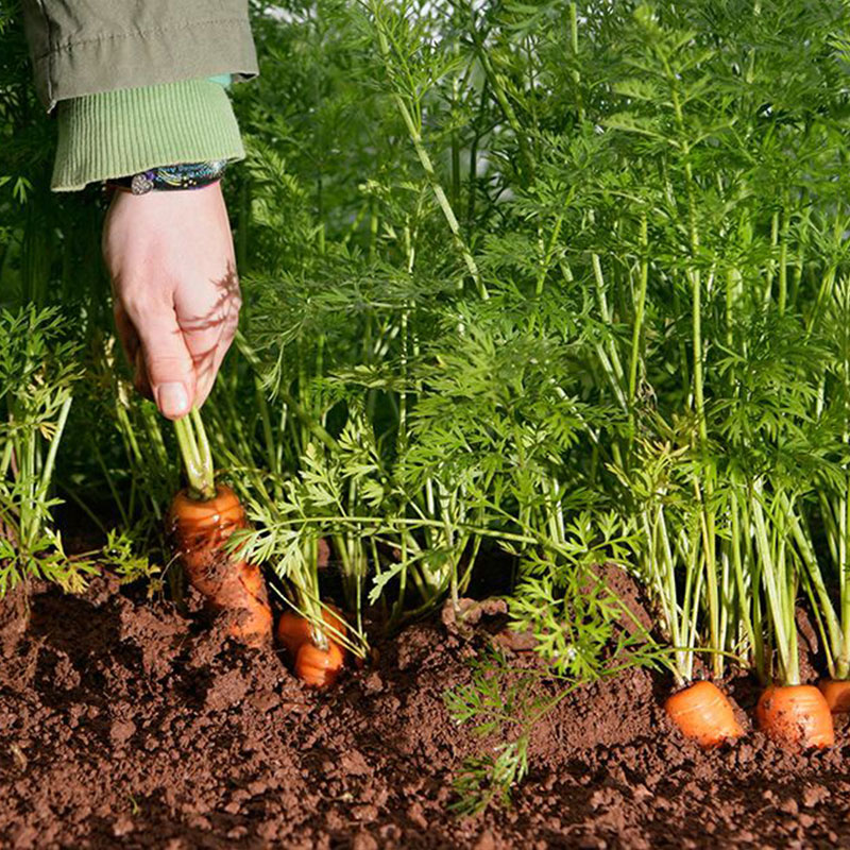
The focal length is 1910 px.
Input: For this image, determine the depth of the green knit cuff located at 142,131. Measure in centimetres.
Output: 112.4 centimeters.
Input: the camera and the surface at 185,287 less than 300 centimeters apart? True or false?
Output: True.
Input: Estimate depth: the surface at 105,376. Measure in centimetres.
Output: 132.4 centimeters.
